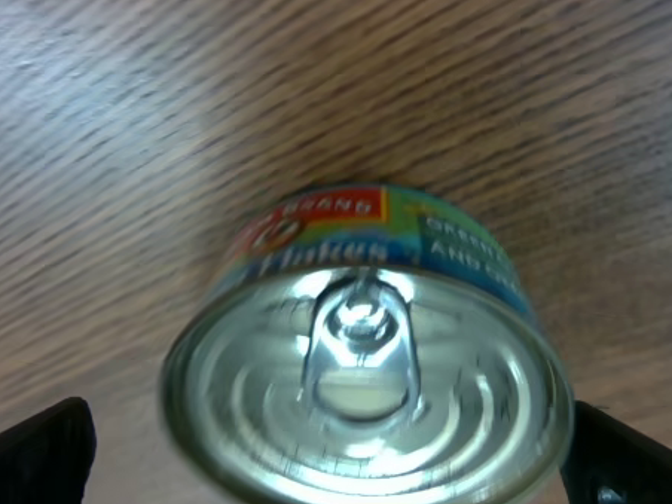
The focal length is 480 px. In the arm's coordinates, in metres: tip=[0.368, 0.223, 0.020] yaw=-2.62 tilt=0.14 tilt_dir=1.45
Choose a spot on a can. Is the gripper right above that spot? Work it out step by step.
Can: at (367, 390)
Going straight down, the gripper lands at: (324, 422)
Gap right in the picture: about 0.008 m
Gap up in the picture: about 0.014 m
Picture right, in the arm's axes = (cos(yaw), sin(yaw)) = (cos(-2.62), sin(-2.62)) = (-0.867, -0.498)
Picture up, in the arm's axes = (-sin(yaw), cos(yaw)) = (0.498, -0.867)
Move = gap right * picture right + gap up * picture up = 0.008 * (-0.867, -0.498) + 0.014 * (0.498, -0.867) = (0.000, -0.016) m
New position = tip + move = (0.368, 0.223) + (0.000, -0.016) = (0.368, 0.207) m
Distance to move = sqrt(0.000^2 + (-0.016)^2) = 0.016 m
Lined up (within 0.02 m)? 0.016 < 0.02, so yes
